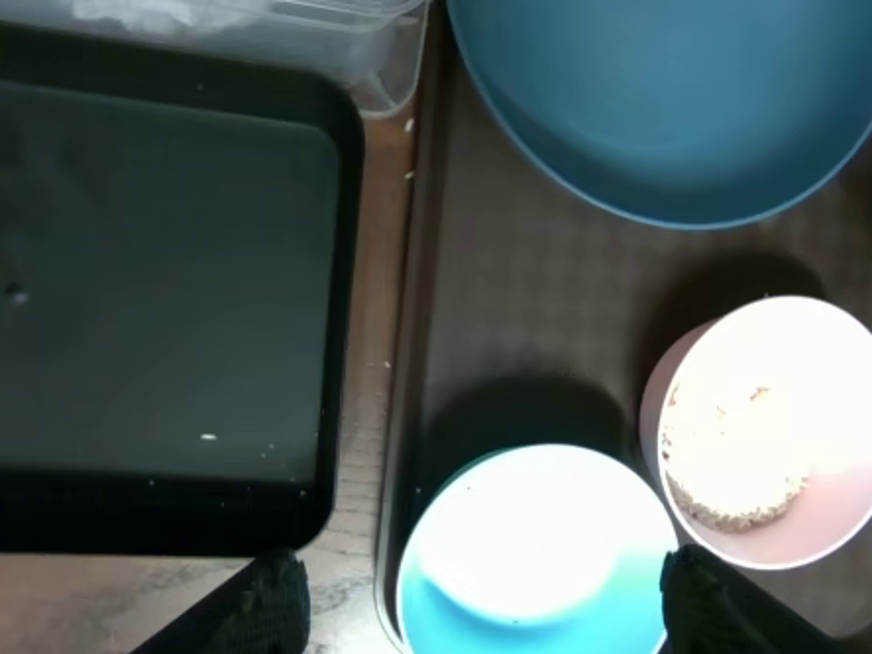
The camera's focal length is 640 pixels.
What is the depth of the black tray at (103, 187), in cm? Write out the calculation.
Real span ≈ 19.5 cm
Edges: (95, 551), (105, 42)
Span in the image = sqrt((105 - 95)^2 + (551 - 42)^2) = 509 px
Depth = focal length * real span / span in the image = 640 * 19.5 / 509 = 24.5 cm
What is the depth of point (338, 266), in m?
0.28
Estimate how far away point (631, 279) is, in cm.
30.5
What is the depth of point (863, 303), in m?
0.33
